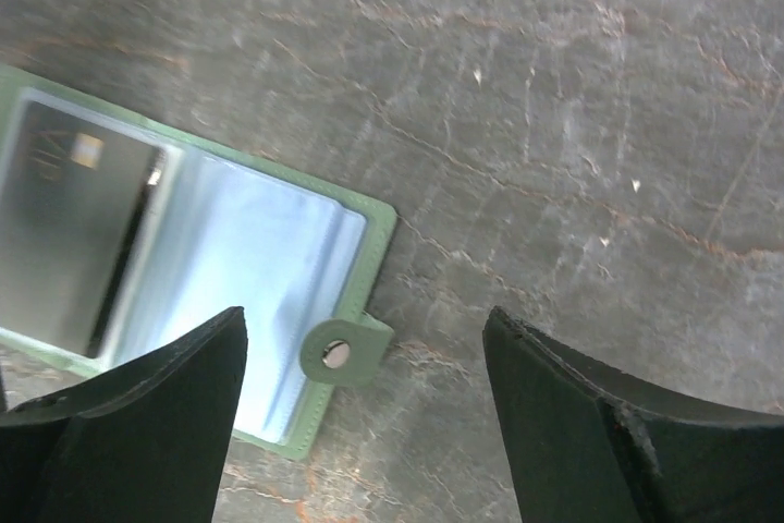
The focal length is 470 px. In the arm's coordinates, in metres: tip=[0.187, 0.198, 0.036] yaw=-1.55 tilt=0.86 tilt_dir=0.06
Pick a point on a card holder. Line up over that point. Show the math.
Card holder: pixel (265, 240)
Where the gripper would land: (369, 304)
Offset right in the image ≈ -0.038 m
Offset up in the image ≈ 0.025 m
Image right, in the arm's axes = (cos(yaw), sin(yaw)) = (cos(-1.55), sin(-1.55)) = (0.021, -1.000)
Image up, in the arm's axes = (-sin(yaw), cos(yaw)) = (1.000, 0.021)
Move = offset right · image right + offset up · image up = -0.038 · (0.021, -1.000) + 0.025 · (1.000, 0.021) = (0.024, 0.039) m
Goal = tip + move = (0.187, 0.198) + (0.024, 0.039) = (0.211, 0.237) m
Distance to move = √(0.024² + 0.039²) = 0.046 m
Lined up before moving (within 0.02 m)? 0.046 ≥ 0.02, so no
